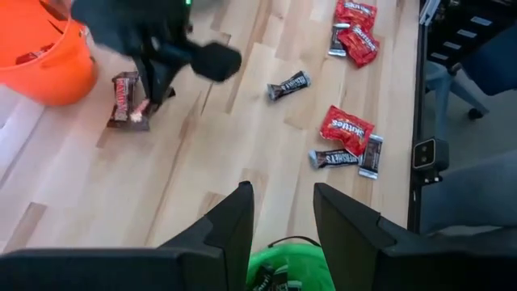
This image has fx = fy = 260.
To bring the jaws onto the green cup located at column 284, row 267 vertically in the wrist view, the gripper should travel 0.199 m down.
Projected onto the approach axis, the distance from the fingertips to the green cup located at column 284, row 267 comes to 0.163 m.
